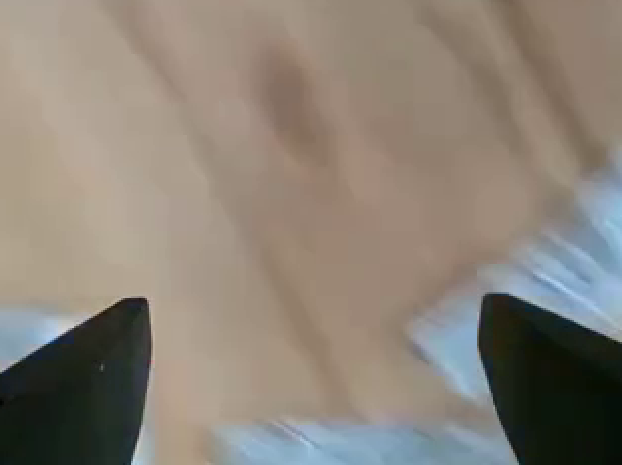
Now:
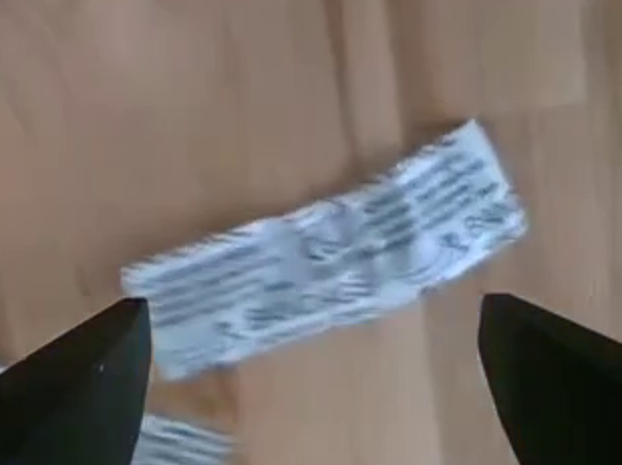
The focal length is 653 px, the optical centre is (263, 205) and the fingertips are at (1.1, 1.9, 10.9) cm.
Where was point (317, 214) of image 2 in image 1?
[530, 250]
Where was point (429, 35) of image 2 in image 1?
[573, 95]
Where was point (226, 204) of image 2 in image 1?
[465, 255]
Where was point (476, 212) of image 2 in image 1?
out of view
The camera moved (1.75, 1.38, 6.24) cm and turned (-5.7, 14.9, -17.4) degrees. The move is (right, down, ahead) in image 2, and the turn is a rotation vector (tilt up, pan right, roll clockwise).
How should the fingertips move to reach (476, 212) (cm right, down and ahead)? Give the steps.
In image 1: out of view, so can't triangulate
Estimated depth ≈ 14.1 cm
Right of the camera = (x - centre x) * depth / focal length = (476 - 263) * 14.1 / 653 = 4.6 cm
Down from the camera = (y - centre y) * depth / focal length = (212 - 205) * 14.1 / 653 = 0.2 cm
From the fingertips = (right, down, depth) - fingertips = (4.6, 0.2, 14.1) - (1.1, 1.9, 10.9) = (3.5, -1.7, 3.2) cm
If I closed now, would that point be between the fingertips? no
